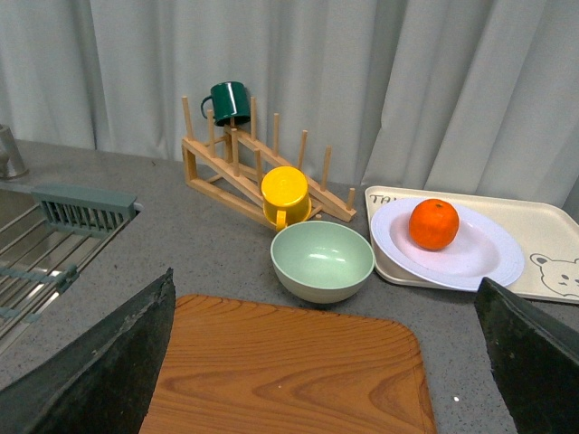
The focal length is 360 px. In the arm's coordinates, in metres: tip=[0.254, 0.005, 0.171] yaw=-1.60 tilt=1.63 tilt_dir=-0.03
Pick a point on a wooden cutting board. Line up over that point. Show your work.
Wooden cutting board: pixel (289, 371)
Going straight down, the gripper lands: below the picture
Offset right in the picture ~ -0.003 m
Offset up in the picture ~ 0.189 m
Picture right, in the arm's axes = (cos(yaw), sin(yaw)) = (cos(-1.60), sin(-1.60)) = (-0.029, -1.000)
Picture up, in the arm's axes = (-sin(yaw), cos(yaw)) = (1.000, -0.029)
Move = offset right * picture right + offset up * picture up = -0.003 * (-0.029, -1.000) + 0.189 * (1.000, -0.029) = (0.189, -0.002) m
Target = tip + move = (0.254, 0.005) + (0.189, -0.002) = (0.443, 0.003) m
Distance to move = sqrt(0.189**2 + (-0.002)**2) = 0.189 m
Lined up already (within 0.02 m)? 0.189 >= 0.02, so no
